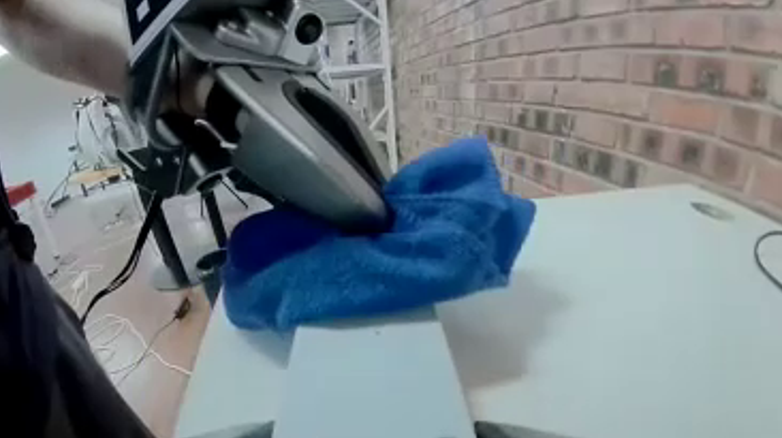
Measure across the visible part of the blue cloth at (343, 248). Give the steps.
True size ≈ 15.1 cm
Opposite edges: (225, 280), (526, 201)
Size in pixels = sqrt((526 - 225)^2 + (280 - 201)^2) = 311 px
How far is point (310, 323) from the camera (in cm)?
12.8
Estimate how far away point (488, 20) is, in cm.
74.4
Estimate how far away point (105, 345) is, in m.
1.255
